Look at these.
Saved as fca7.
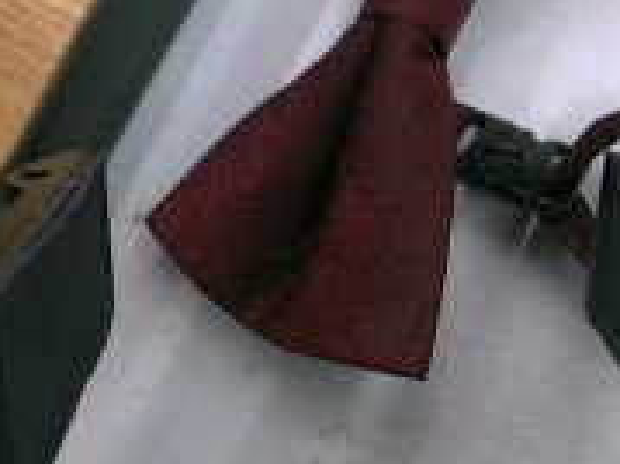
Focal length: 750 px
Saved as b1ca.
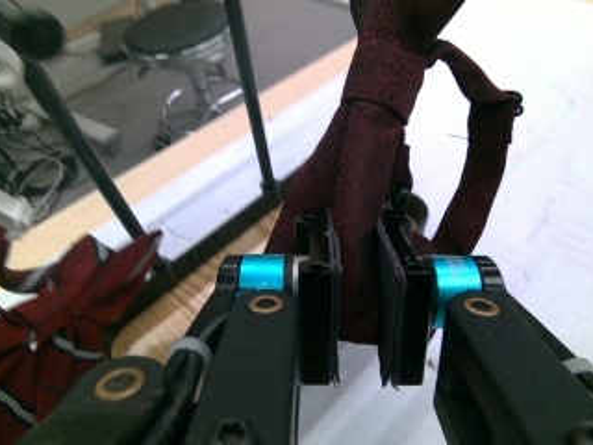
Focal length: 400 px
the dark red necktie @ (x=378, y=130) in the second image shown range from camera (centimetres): 8.4
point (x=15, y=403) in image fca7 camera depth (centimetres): 7.3
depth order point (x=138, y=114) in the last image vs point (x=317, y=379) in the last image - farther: point (x=138, y=114) in the last image
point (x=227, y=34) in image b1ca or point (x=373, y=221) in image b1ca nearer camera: point (x=373, y=221) in image b1ca
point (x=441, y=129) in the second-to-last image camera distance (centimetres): 11.5
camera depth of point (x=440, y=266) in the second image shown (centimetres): 8.1
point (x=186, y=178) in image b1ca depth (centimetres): 34.2
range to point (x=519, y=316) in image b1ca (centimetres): 6.5
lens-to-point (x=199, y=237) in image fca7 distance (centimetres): 12.8
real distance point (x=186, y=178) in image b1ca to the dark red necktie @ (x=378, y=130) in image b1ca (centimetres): 28.1
